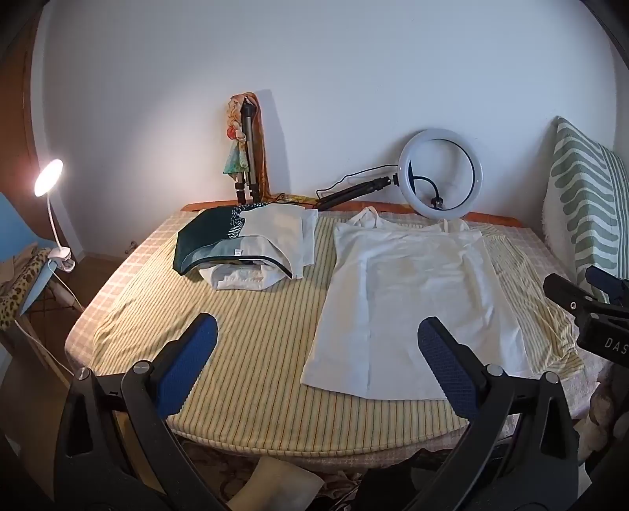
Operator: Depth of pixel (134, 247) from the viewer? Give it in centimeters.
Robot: 95.4 cm
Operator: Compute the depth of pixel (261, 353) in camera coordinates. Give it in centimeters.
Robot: 30.9 cm
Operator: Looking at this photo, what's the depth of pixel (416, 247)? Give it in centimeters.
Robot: 48.5 cm
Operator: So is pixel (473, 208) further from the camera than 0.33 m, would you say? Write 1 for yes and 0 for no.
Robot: 1
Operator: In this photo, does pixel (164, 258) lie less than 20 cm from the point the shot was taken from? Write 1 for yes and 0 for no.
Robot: 0
